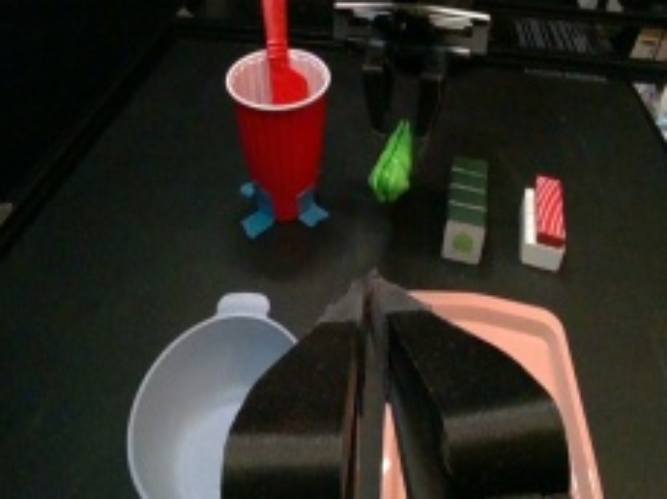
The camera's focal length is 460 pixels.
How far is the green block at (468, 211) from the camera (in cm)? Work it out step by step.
True size ≈ 3.9 cm
Edges: (449, 209), (486, 213)
Size in pixels = √((486 - 449)² + (213 - 209)²) = 37 px
Depth = focal length × true size / size in pixels = 460 × 3.9 / 37 = 48.5 cm
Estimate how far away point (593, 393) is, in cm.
40.1
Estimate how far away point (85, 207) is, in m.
0.534
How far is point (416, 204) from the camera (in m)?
0.551
